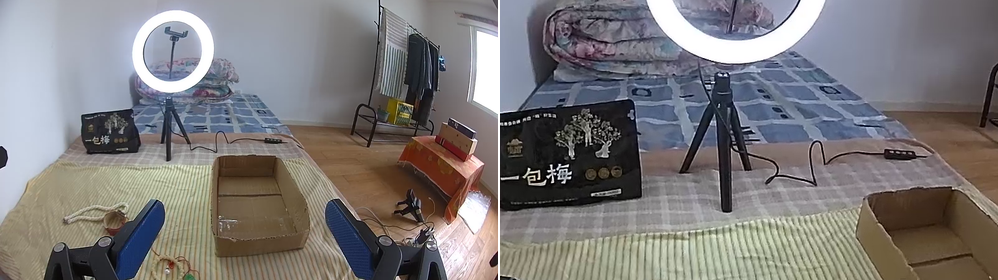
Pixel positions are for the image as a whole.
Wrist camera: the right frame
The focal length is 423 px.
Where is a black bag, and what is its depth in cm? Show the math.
Location: (561, 156)
Opposite edges: (558, 106), (568, 206)
Apparent span = √((568 − 558)² + (206 − 106)²) = 100 px
True span ≈ 15.0 cm
Depth = focal length × true span ÷ apparent span = 423 × 15.0 ÷ 100 = 63.5 cm
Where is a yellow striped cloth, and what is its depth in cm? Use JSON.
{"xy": [630, 279], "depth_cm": 47.8}
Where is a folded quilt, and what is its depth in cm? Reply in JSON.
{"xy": [630, 25], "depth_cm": 125.7}
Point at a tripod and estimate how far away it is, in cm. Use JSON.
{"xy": [724, 125], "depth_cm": 62.8}
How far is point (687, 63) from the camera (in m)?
1.35
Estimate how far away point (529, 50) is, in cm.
121.8
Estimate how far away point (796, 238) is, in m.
0.55
